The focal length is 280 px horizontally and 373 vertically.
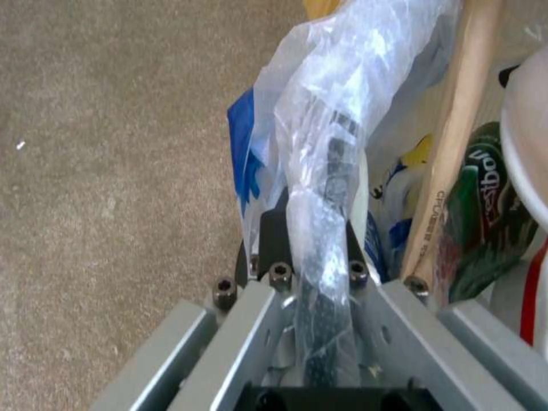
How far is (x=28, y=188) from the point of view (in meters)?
0.391

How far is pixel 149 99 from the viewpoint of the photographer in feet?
1.528

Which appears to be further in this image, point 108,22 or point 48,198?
point 108,22

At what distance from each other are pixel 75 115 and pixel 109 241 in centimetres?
16.9

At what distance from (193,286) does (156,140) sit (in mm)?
190

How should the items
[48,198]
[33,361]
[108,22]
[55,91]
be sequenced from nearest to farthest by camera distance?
[33,361]
[48,198]
[55,91]
[108,22]

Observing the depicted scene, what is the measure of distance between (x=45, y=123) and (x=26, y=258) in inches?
6.26

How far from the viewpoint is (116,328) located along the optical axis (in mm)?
366

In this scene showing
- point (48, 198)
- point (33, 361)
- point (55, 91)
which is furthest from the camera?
point (55, 91)

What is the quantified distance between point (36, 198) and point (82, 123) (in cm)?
10.6

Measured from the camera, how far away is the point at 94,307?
14.45 inches

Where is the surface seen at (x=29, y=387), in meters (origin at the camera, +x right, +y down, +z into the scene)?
(-0.292, 0.162, 0.331)

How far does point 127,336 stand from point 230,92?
1.093 feet

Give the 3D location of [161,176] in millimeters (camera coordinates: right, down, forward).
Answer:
(-173, -36, 434)

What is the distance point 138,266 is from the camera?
392mm

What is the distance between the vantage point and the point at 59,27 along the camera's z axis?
469 mm

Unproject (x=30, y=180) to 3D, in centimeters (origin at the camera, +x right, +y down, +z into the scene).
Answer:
(-34.7, -2.9, 39.4)

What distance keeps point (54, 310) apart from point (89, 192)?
0.128m

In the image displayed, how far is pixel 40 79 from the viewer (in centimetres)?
43.8

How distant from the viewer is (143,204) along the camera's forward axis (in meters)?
0.417

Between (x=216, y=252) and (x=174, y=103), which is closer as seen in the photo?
(x=216, y=252)

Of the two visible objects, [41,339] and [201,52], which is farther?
[201,52]

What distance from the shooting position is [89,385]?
34.3cm
